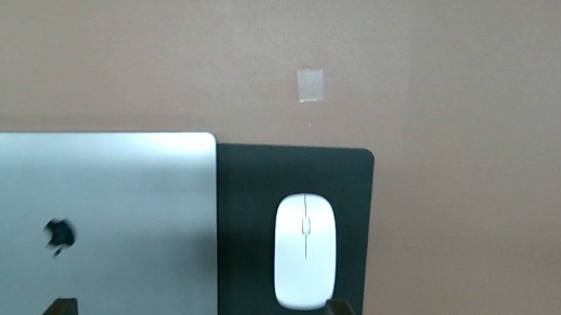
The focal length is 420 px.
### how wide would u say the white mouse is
5.6 centimetres

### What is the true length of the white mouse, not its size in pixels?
My estimate is 11.7 centimetres.

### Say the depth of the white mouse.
About 39.6 centimetres.

